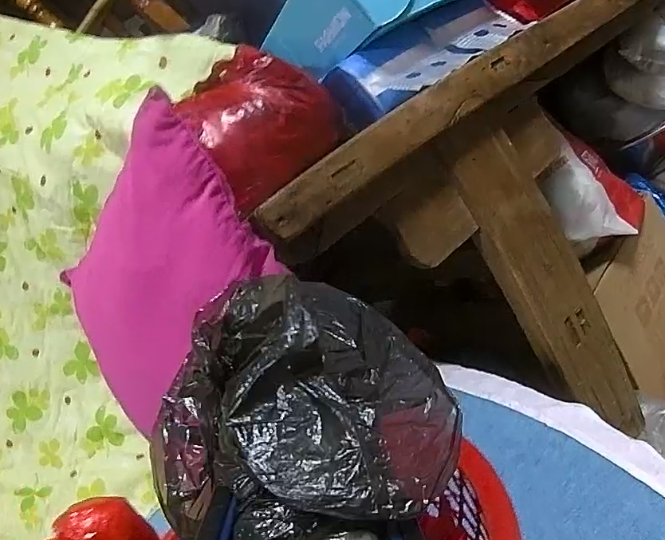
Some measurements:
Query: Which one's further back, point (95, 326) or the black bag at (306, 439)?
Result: point (95, 326)
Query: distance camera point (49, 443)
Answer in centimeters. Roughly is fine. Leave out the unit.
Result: 96
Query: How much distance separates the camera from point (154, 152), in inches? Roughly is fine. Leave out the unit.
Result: 13
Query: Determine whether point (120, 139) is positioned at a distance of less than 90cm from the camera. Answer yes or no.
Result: yes
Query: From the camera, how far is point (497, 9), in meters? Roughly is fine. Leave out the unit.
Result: 0.58
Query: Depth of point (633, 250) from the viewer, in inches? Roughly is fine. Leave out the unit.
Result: 27
